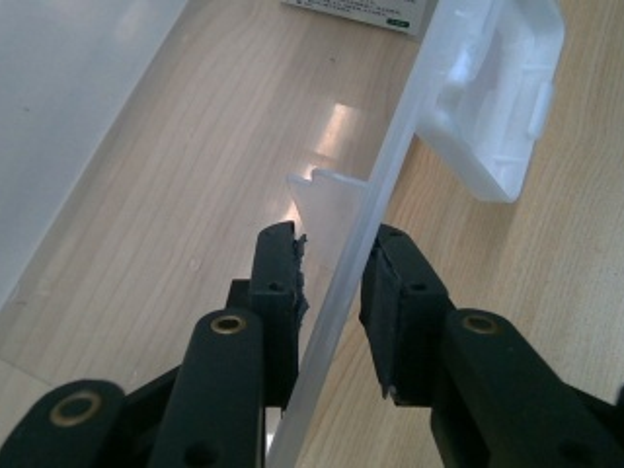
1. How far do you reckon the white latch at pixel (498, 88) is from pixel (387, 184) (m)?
0.075m.
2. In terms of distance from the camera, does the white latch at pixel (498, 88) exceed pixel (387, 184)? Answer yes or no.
Yes.
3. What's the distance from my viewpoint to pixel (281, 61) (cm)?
21.3cm.
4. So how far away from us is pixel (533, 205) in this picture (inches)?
7.2in.
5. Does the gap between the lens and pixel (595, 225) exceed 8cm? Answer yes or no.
Yes.
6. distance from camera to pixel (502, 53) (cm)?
13.4cm.
